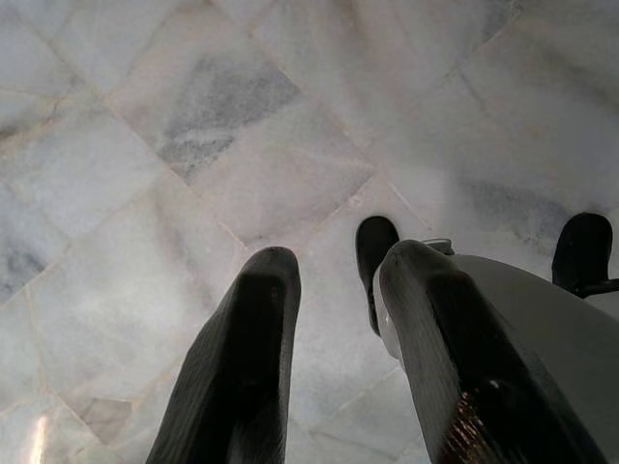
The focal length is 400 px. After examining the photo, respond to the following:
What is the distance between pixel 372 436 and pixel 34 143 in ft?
2.58

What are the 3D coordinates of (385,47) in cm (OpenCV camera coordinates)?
(11.4, -29.3, 62.3)

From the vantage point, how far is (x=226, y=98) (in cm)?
65.5

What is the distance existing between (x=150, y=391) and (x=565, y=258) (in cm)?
73.2

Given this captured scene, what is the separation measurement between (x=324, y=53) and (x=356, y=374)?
1.747 ft

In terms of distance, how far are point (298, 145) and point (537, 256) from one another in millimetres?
423

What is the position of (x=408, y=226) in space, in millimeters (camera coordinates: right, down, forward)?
(154, -9, 639)

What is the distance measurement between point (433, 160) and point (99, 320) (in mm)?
645

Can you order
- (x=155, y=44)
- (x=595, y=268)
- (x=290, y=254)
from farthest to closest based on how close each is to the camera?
(x=155, y=44) > (x=595, y=268) > (x=290, y=254)

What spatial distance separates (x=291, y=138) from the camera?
64.8 centimetres

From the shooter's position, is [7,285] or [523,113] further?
[7,285]

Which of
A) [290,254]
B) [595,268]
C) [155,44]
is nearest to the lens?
[290,254]

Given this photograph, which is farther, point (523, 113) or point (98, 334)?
point (98, 334)

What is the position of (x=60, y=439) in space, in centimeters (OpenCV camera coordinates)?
(-47.3, 38.8, 73.4)

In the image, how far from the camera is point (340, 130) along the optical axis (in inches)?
25.15

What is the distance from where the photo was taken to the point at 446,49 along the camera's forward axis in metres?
0.61

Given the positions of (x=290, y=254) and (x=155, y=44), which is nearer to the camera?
(x=290, y=254)

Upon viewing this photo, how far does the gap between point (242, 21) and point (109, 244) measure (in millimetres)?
444

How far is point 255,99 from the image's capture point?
65.0cm

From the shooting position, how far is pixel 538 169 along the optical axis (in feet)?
2.01

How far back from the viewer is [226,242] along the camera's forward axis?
67.1 centimetres

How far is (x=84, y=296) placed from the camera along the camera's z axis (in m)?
0.71

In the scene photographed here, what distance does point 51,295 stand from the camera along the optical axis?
71.6cm
